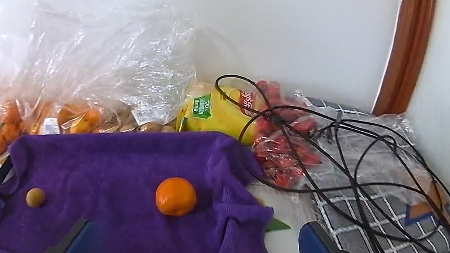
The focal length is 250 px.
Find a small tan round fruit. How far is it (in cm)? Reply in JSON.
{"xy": [34, 197], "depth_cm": 27.0}
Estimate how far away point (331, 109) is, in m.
0.377
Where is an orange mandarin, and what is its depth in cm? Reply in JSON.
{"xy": [175, 196], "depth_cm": 26.0}
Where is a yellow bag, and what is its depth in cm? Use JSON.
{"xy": [217, 115], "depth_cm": 36.0}
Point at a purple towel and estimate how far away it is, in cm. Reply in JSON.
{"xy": [128, 200], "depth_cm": 29.5}
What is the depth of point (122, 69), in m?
0.340
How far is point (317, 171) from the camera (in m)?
0.287
